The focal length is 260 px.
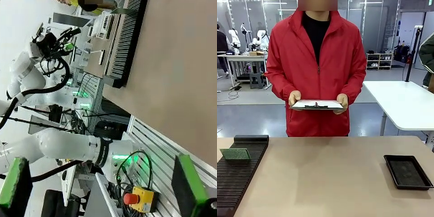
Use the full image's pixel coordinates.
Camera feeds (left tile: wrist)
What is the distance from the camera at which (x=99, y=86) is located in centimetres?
212.0

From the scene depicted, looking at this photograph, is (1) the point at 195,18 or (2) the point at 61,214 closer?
(1) the point at 195,18

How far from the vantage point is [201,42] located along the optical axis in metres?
0.499

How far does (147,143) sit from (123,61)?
0.327 m

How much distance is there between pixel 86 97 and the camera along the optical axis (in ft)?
7.858

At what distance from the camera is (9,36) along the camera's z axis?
4.901 meters

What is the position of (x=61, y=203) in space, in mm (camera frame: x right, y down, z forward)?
(-580, 1208, 3069)

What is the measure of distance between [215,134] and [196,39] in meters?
0.219

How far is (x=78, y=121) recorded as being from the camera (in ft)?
7.824

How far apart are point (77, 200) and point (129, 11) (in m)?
2.545

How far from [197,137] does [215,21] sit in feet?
0.738

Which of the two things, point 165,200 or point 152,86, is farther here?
point 165,200

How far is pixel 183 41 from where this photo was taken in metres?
0.568

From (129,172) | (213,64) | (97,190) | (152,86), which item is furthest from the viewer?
(97,190)

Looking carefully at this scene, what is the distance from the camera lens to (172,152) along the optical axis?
0.804 m

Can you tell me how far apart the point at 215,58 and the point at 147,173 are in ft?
1.942

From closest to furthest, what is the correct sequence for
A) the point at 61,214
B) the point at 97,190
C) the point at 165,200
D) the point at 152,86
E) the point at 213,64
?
the point at 213,64
the point at 152,86
the point at 165,200
the point at 97,190
the point at 61,214

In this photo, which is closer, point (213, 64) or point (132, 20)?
point (213, 64)

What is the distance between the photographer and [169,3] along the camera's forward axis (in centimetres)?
68.0

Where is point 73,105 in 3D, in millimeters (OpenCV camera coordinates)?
(-291, -23, 2177)

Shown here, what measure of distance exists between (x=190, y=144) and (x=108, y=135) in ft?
6.732

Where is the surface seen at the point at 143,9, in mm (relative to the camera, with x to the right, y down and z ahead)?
(127, -354, 877)

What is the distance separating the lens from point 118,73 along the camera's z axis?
94.7cm
